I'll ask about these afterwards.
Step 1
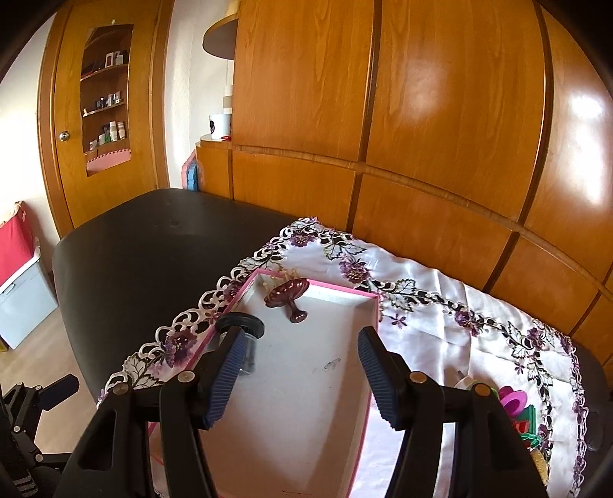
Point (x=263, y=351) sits 0.28 metres from the camera.
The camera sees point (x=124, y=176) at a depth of 1.33 metres.
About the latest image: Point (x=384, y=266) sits 0.44 metres from the camera.
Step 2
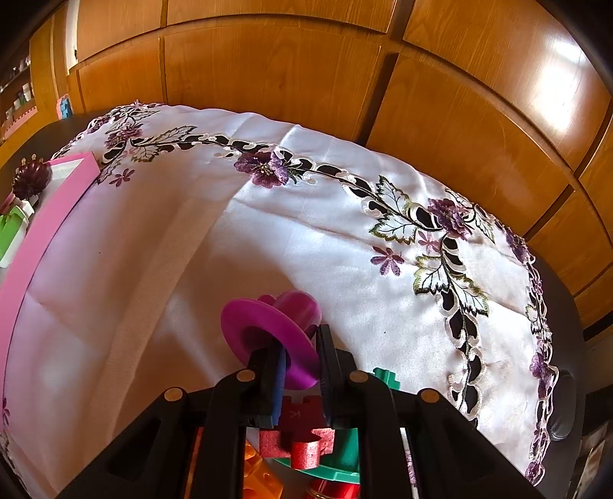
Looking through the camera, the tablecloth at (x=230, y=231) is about 0.16 metres away.
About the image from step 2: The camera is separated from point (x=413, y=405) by 0.07 metres.
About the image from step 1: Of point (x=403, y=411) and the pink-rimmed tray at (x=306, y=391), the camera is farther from the pink-rimmed tray at (x=306, y=391).
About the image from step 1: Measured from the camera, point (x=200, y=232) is 0.52 metres away.
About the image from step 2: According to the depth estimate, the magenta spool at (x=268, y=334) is 0.10 metres from the camera.
